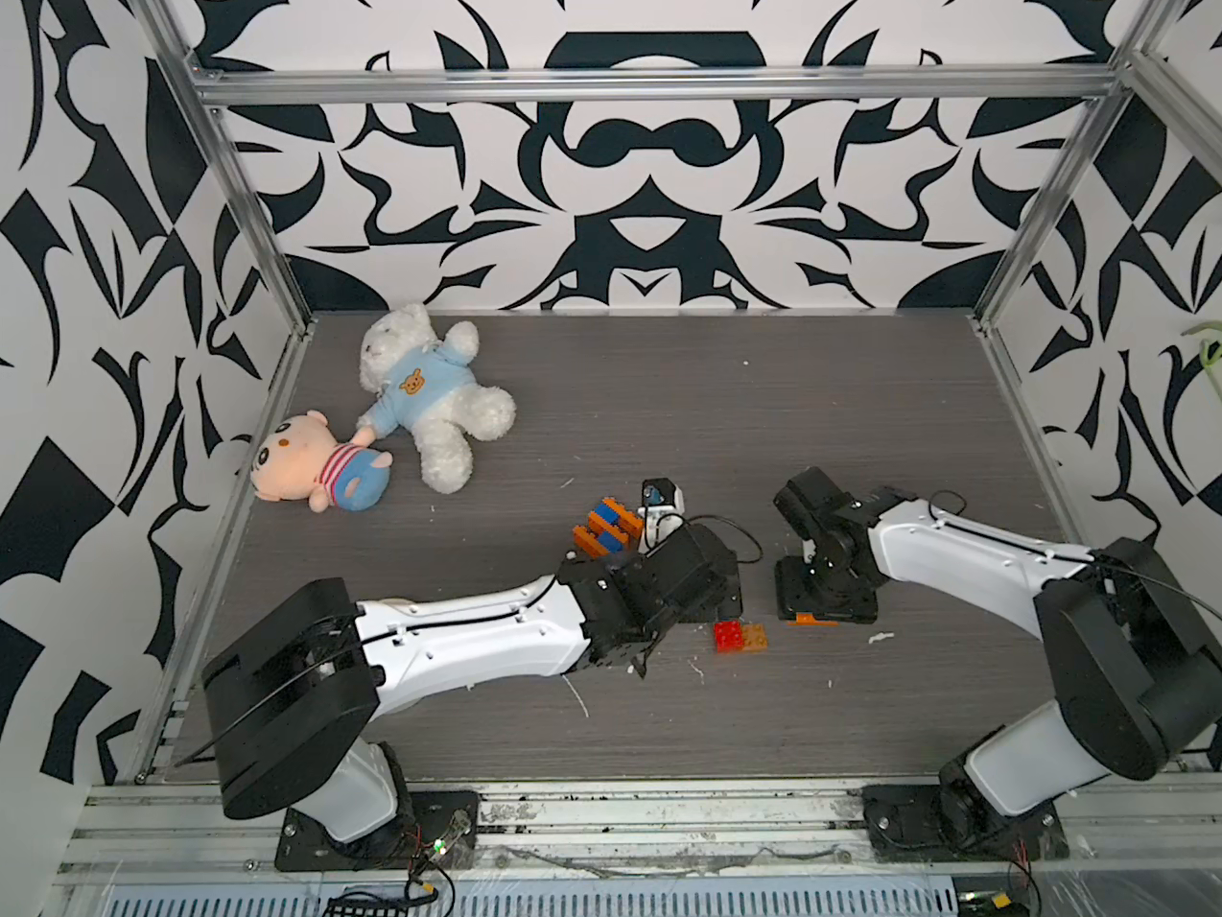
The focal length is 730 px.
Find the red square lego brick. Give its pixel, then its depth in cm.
(729, 635), 85.7 cm
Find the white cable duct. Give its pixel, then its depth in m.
(294, 905), 0.713 m
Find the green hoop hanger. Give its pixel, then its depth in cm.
(1209, 336), 80.7 cm
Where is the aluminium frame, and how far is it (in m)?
(1195, 824), 0.773 m
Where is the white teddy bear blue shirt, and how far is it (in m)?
(422, 381), 1.024 m
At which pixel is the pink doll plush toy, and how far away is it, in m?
(301, 458), 0.947 m
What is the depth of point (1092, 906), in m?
0.714
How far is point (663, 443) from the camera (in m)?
1.061
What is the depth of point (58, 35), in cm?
73.8
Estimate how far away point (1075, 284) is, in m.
1.055
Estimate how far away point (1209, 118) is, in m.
0.812
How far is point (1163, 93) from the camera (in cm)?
85.2
